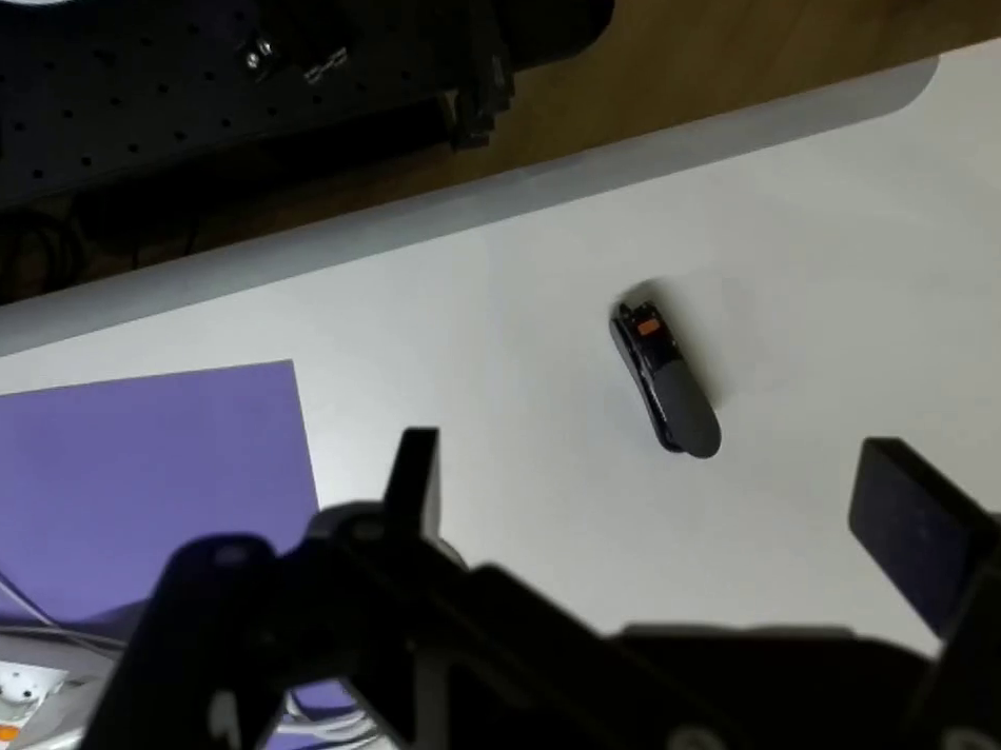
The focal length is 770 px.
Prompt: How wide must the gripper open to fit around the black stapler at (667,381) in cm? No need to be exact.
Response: around 4cm

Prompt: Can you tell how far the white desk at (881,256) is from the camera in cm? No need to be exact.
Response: around 64cm

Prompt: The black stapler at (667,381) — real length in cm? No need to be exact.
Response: around 13cm

